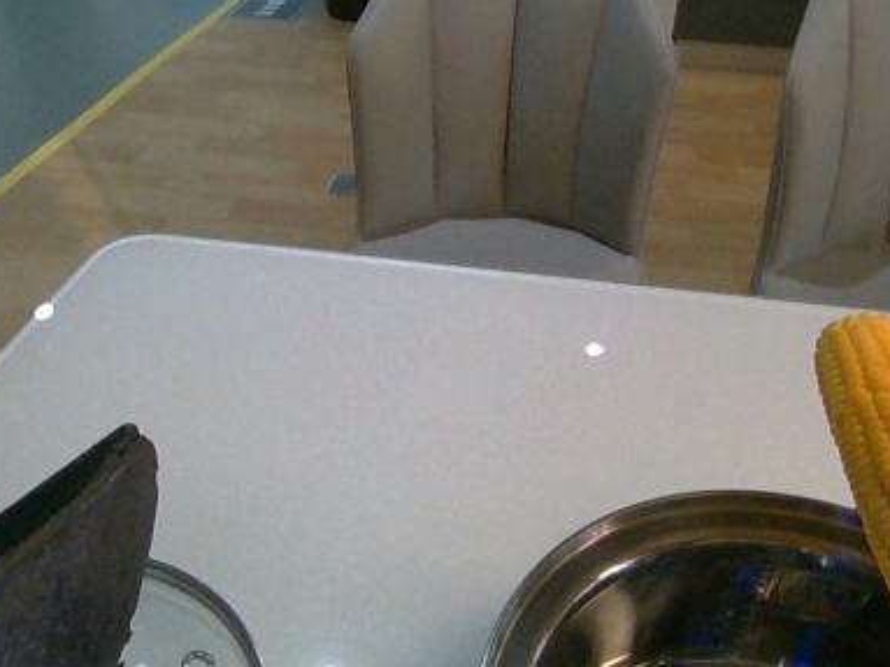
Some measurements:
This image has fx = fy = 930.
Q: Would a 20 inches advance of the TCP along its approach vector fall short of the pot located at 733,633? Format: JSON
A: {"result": false}
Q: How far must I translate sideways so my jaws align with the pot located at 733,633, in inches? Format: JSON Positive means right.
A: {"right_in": 4.5}
